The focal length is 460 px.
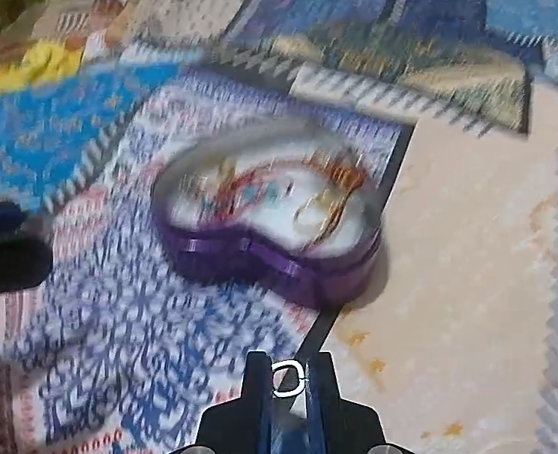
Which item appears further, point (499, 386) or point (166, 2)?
point (166, 2)

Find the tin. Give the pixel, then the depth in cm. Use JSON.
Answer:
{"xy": [273, 239], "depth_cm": 17.7}

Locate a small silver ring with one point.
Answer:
(288, 379)

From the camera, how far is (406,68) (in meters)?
0.301

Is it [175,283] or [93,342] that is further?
[175,283]

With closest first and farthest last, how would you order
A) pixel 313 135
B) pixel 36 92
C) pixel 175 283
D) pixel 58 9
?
pixel 175 283, pixel 313 135, pixel 36 92, pixel 58 9

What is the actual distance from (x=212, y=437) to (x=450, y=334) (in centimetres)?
12.7

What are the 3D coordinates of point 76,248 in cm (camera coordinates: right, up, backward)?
(-10.9, -1.0, -23.3)

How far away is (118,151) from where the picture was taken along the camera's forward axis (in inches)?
11.01

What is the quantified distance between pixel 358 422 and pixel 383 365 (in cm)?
8.4

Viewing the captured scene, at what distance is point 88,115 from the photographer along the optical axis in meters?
0.325

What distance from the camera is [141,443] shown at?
0.148 meters

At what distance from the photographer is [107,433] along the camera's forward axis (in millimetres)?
153

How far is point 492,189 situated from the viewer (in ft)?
0.782

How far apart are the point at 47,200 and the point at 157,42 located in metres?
0.383

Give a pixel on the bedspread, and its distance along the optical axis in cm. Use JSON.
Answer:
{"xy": [505, 284], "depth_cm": 19.7}

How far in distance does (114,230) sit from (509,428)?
20.3cm

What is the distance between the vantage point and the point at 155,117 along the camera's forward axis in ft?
0.949

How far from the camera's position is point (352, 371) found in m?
0.167

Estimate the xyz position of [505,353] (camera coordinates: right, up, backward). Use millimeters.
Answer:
(94, -51, -171)
